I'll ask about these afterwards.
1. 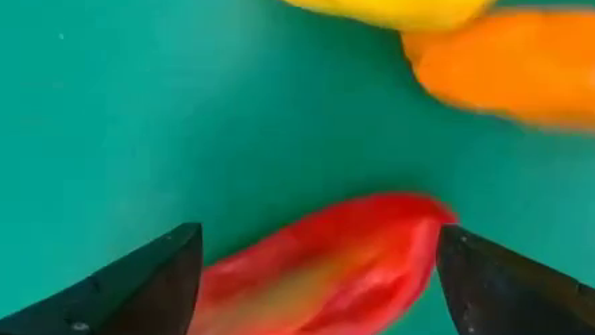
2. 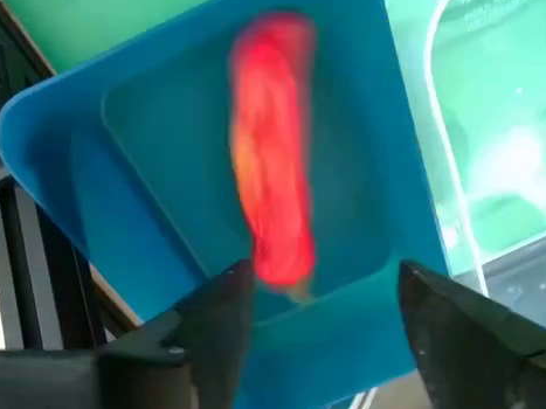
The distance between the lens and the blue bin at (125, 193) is 183 millimeters.
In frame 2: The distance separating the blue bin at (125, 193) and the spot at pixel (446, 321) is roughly 154 millimeters.
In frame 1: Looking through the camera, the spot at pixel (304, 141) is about 143 millimeters away.
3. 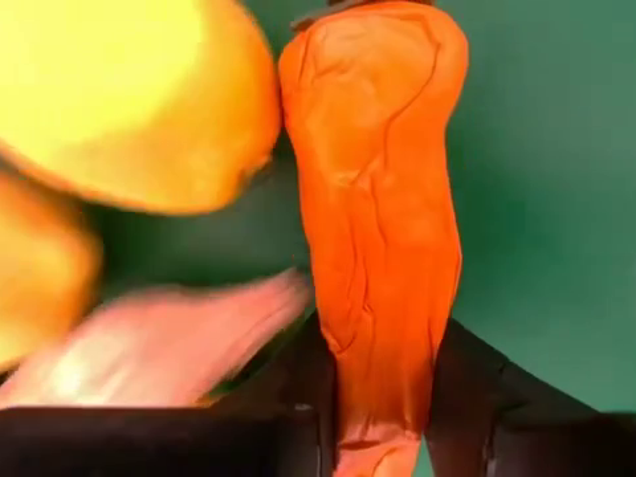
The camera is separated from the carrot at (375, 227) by 79 millimeters.
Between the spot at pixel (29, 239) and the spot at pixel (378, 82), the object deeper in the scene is the spot at pixel (29, 239).
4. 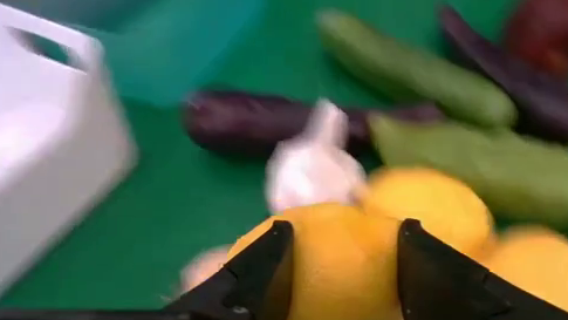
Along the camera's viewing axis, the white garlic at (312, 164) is 202 millimeters out.
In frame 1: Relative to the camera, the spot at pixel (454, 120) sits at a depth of 141 millimeters.
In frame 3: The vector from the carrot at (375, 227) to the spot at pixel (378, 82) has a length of 25 millimeters.
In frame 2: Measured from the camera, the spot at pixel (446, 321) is 74 millimeters away.
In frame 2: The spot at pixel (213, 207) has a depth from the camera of 211 millimeters.
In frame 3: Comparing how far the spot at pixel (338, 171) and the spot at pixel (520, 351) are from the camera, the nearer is the spot at pixel (338, 171).
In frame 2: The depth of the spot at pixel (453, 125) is 211 millimeters.
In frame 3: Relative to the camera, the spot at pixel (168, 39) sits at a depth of 72 millimeters.
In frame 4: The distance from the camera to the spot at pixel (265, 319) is 71 millimeters.
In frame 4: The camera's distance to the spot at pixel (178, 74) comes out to 304 millimeters.
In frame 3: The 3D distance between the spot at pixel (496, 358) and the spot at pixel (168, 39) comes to 77 millimeters.
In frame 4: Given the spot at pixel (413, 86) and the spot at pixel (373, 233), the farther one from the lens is the spot at pixel (413, 86).
